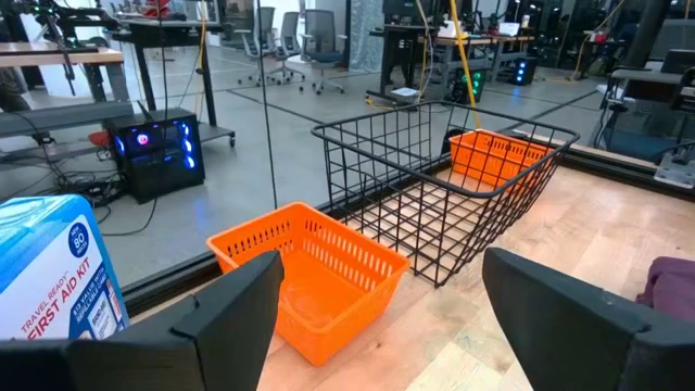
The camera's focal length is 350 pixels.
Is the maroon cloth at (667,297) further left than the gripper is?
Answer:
No.
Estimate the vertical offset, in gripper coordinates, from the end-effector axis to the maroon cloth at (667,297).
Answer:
Shift 13.2 cm down.
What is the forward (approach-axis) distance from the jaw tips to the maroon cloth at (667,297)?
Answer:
16.5 cm or so.
